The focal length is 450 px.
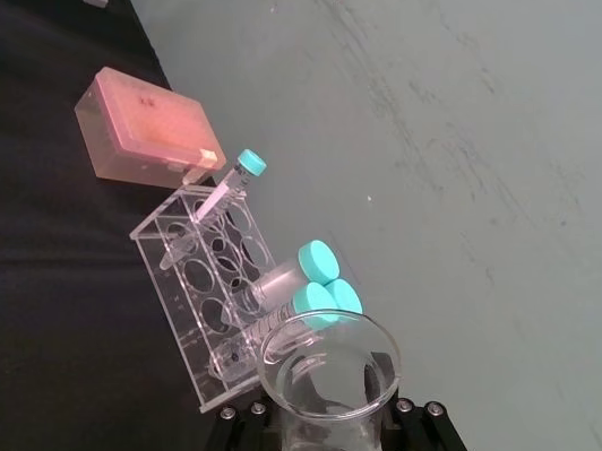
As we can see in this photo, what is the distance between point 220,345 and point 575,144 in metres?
0.502

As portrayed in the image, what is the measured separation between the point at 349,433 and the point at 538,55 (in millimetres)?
608

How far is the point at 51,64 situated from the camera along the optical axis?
1.332 ft

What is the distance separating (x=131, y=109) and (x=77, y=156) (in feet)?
0.199

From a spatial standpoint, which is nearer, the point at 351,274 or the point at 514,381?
the point at 514,381

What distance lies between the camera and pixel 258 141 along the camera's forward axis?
818mm

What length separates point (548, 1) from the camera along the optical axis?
0.573m

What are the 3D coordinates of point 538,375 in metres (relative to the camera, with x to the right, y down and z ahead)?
(0.306, 0.195, 0.581)

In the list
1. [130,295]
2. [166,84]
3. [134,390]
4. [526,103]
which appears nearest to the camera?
[134,390]

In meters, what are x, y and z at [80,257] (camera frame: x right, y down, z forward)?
(-0.162, 0.023, 0.325)

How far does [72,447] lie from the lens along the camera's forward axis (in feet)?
0.846

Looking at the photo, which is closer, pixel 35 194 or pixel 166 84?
pixel 35 194

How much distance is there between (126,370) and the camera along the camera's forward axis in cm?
30.6

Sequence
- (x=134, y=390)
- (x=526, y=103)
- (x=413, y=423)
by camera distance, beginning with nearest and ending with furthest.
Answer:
1. (x=413, y=423)
2. (x=134, y=390)
3. (x=526, y=103)

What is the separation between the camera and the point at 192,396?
1.097 feet

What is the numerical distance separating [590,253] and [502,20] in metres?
0.329

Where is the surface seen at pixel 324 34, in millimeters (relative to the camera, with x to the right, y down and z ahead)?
(39, -325, 747)

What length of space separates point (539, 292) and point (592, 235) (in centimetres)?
9.5

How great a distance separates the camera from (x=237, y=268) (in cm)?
37.3

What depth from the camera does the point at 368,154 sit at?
2.308ft

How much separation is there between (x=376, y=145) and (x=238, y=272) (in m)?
0.405

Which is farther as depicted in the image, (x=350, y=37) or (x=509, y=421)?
(x=350, y=37)

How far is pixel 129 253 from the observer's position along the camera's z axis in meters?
0.360
